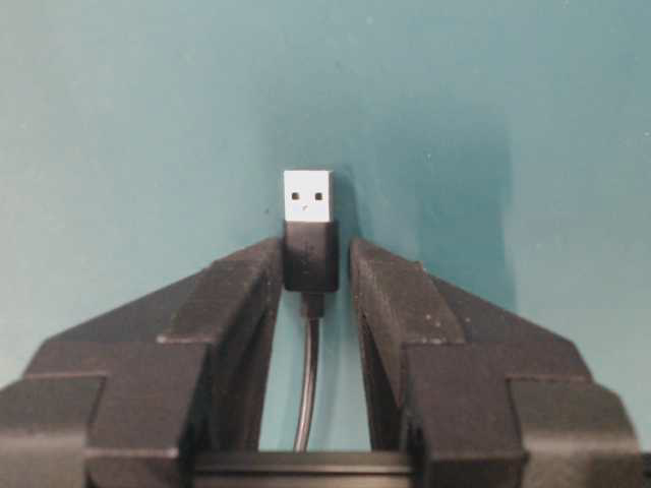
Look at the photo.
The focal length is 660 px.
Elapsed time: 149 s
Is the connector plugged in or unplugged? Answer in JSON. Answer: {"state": "unplugged"}
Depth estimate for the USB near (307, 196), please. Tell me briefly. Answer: The USB near (307, 196) lies at roughly 18 cm from the camera.
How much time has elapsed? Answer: 149 seconds
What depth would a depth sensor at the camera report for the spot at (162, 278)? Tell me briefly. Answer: The distance between the lens and the spot at (162, 278) is 19 cm.
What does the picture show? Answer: A black USB connector with a silver metal tip and a thin cable sits between two dark gripper fingers over a blue-green surface.
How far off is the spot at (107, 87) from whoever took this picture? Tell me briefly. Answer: The spot at (107, 87) sits 18 cm from the camera.
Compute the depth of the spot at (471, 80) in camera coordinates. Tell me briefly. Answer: Relative to the camera, the spot at (471, 80) sits at a depth of 17 cm.
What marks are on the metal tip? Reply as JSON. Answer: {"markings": "two small dark square holes"}
